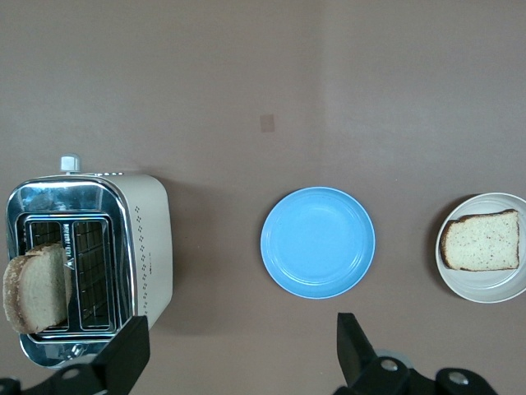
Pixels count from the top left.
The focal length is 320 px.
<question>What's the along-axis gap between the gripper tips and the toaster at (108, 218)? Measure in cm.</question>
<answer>22.2 centimeters forward.</answer>
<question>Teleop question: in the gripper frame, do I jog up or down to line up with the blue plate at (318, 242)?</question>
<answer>It's down in the gripper's frame.</answer>
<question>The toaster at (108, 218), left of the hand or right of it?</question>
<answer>Left, as far as I can tell.</answer>
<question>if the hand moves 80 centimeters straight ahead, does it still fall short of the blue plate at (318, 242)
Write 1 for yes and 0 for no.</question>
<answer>0</answer>
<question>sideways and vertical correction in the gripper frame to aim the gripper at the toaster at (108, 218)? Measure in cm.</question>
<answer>Move the gripper 18.0 centimeters to the left and 2.2 centimeters up.</answer>
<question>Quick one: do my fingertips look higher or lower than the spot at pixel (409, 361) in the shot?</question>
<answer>In the shot, the fingertips appear higher than the spot at pixel (409, 361).</answer>
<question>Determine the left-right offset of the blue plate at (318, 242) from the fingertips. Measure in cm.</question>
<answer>My estimate is 10.3 centimeters to the right.</answer>
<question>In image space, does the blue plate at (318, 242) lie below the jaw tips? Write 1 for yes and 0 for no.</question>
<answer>0.</answer>
